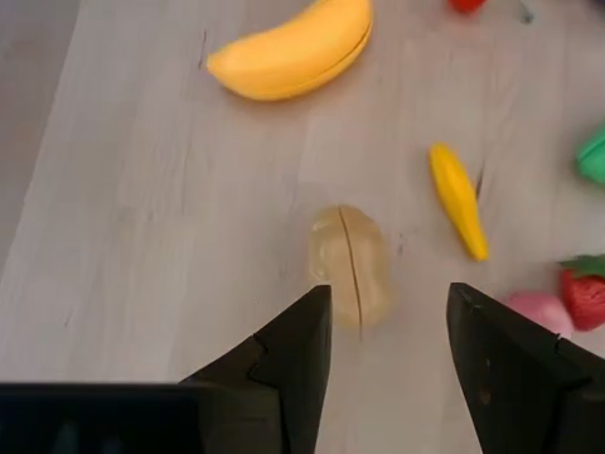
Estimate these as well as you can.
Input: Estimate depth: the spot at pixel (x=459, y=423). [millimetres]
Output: 193 millimetres.
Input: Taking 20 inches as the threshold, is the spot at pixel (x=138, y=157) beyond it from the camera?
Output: No.
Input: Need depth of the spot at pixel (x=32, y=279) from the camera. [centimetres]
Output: 21.2 centimetres.
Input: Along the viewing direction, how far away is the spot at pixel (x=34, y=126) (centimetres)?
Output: 22.5 centimetres.
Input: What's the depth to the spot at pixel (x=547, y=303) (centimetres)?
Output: 17.7 centimetres.
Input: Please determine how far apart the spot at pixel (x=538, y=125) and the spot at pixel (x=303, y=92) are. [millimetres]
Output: 131 millimetres.
